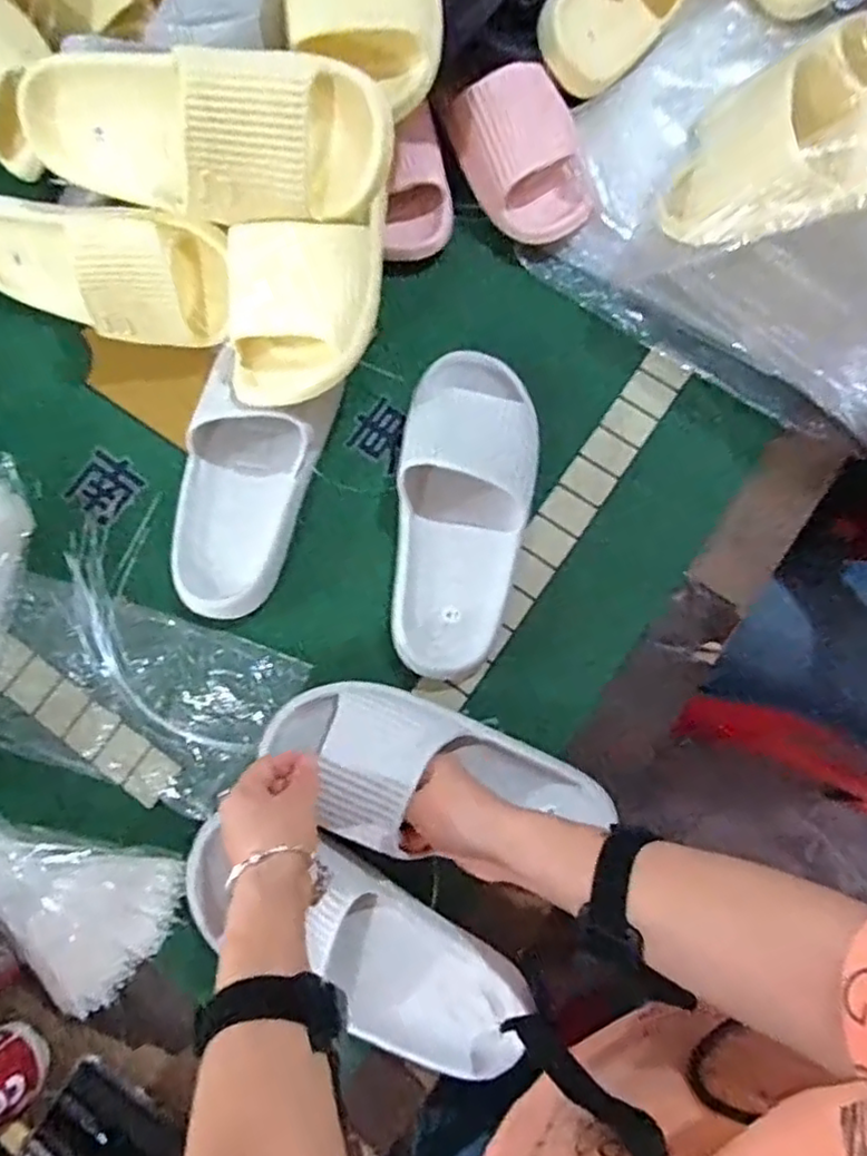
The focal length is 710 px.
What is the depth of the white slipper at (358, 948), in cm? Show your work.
Edge pixels: (191, 848), (522, 1050)
True size across the line of sight ≈ 26.5 cm
Size in pixels = √((522 - 191)² + (1050 - 848)²) = 388 px
Distance = focal length · true size / size in pixels = 710 · 26.5 / 388 = 48.5 cm
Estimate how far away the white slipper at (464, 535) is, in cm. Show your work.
Edge pixels: (484, 353), (431, 680)
True size across the line of sight ≈ 25.8 cm
Size in pixels = √((484 - 431)² + (680 - 353)²) = 331 px
Distance = focal length · true size / size in pixels = 710 · 25.8 / 331 = 55.3 cm
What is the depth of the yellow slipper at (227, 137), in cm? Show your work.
Edge pixels: (21, 128), (393, 145)
True size across the line of sight ≈ 25.9 cm
Size in pixels = √((393 - 21)² + (145 - 128)²) = 372 px
Distance = focal length · true size / size in pixels = 710 · 25.9 / 372 = 49.4 cm
